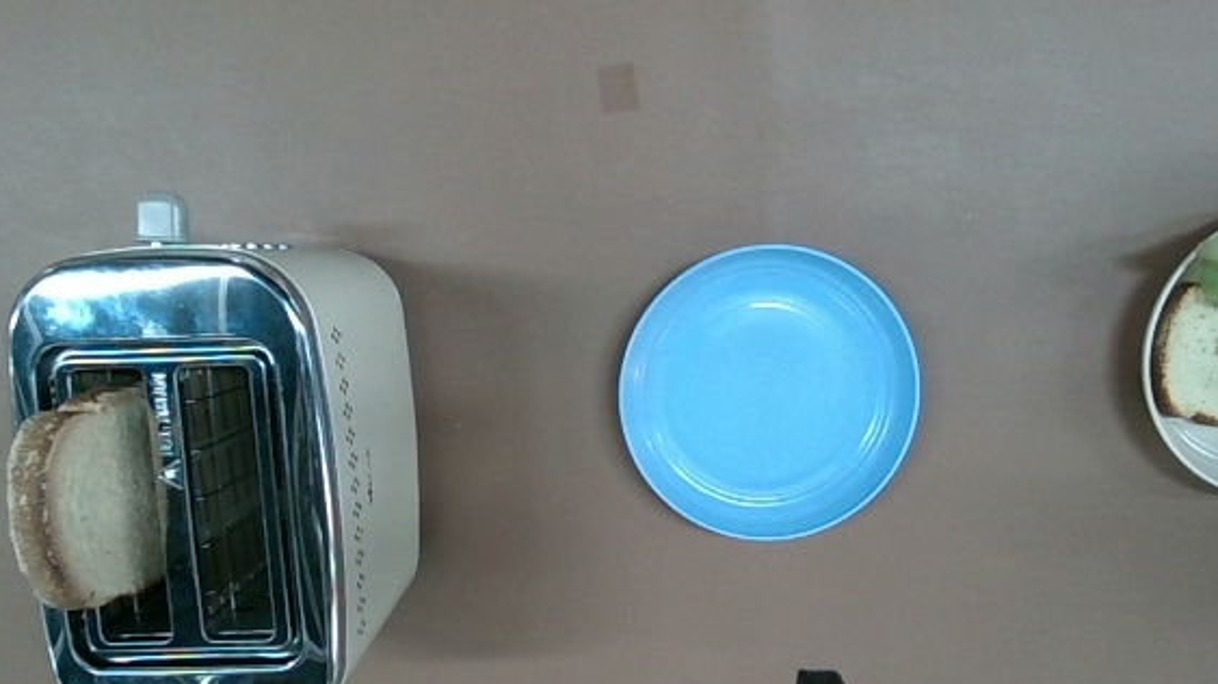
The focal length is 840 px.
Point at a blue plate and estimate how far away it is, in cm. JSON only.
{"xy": [769, 379], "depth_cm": 56.9}
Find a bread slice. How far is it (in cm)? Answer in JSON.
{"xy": [87, 503], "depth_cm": 38.3}
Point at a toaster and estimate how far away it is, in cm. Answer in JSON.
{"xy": [265, 351], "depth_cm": 39.4}
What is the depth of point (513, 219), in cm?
56.5
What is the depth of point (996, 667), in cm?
60.6
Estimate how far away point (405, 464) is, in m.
0.540
